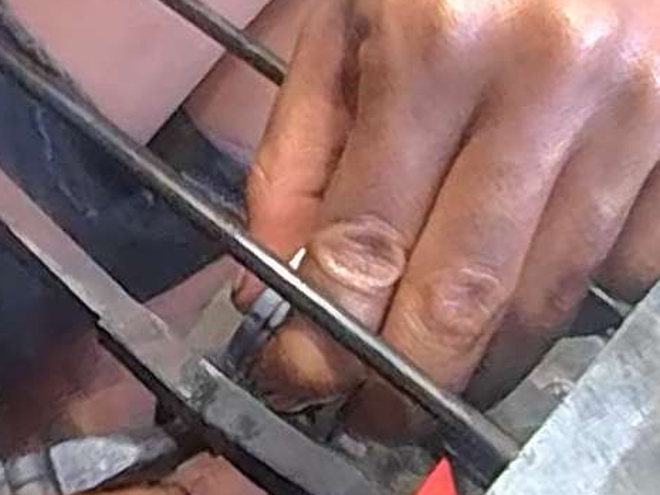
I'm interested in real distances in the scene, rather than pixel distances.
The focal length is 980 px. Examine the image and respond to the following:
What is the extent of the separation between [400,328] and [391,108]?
1.64 inches

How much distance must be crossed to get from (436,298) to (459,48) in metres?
0.046

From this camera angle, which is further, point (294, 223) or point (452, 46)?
point (294, 223)

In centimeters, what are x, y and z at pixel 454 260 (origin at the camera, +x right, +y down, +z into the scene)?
(2.3, 0.2, 18.1)

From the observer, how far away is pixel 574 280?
193mm

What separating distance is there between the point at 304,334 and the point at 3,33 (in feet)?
0.683

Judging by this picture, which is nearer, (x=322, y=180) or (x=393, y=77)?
(x=393, y=77)

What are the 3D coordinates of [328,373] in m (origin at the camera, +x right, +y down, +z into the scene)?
(0.000, 0.024, 0.190)

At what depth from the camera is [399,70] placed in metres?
0.176

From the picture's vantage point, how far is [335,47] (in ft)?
0.682

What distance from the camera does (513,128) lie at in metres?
0.173

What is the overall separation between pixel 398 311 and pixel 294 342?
2.1 cm

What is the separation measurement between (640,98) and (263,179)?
0.259ft

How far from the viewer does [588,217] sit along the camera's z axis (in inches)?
7.38

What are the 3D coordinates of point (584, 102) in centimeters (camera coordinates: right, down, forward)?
(4.6, -2.6, 17.7)

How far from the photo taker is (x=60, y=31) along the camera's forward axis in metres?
0.357

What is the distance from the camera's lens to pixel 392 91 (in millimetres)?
178

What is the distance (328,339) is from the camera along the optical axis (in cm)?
18.6

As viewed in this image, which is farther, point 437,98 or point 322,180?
point 322,180

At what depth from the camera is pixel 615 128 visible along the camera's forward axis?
0.594ft

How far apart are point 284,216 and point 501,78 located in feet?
0.196
